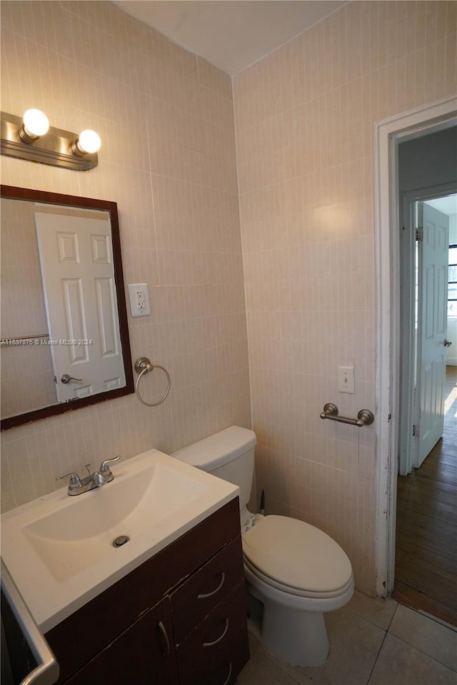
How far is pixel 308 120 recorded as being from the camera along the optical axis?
1.50 meters

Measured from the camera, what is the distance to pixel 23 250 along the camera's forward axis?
3.46ft

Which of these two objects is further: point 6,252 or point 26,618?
point 6,252

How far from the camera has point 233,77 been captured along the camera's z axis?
171 cm

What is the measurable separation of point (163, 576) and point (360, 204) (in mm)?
1470

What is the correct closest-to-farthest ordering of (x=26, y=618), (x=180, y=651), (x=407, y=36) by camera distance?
(x=26, y=618), (x=180, y=651), (x=407, y=36)

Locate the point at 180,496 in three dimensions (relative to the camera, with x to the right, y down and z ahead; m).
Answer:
(-0.17, 0.53, 1.20)

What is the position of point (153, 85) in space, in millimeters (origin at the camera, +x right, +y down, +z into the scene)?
(-302, -1028, 1385)

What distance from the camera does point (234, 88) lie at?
5.63 feet

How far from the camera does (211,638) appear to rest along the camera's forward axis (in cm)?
112

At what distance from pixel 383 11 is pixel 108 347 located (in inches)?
61.9

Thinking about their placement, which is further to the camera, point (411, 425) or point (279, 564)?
point (411, 425)

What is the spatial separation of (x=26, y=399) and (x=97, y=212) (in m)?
0.68

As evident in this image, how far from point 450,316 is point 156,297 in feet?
18.9

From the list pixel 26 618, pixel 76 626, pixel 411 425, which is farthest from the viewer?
pixel 411 425

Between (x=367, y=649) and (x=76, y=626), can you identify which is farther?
(x=367, y=649)

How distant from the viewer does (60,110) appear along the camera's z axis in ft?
3.72

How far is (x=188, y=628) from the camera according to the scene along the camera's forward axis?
3.37 ft

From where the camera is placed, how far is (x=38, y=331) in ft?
3.59

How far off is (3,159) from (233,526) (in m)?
1.34

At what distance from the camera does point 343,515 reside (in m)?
1.67

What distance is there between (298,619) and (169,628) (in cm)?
66

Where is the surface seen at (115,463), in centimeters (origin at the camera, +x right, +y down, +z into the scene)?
(-43, 46, 132)
